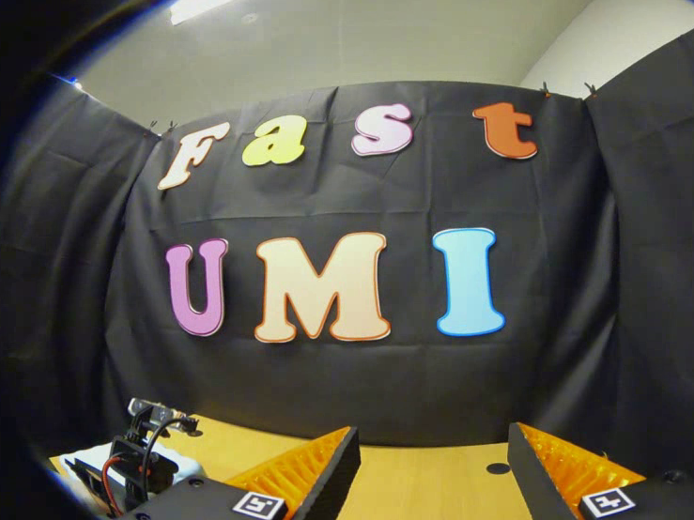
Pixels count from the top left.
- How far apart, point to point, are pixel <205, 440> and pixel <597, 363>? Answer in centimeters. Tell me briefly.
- approx 118.5 cm
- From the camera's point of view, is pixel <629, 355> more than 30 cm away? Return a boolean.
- true
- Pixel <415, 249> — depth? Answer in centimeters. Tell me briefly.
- 76.5 cm from the camera.
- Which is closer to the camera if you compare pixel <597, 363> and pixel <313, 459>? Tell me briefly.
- Closer: pixel <313, 459>
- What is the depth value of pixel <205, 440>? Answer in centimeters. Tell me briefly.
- 65.4 cm, roughly.
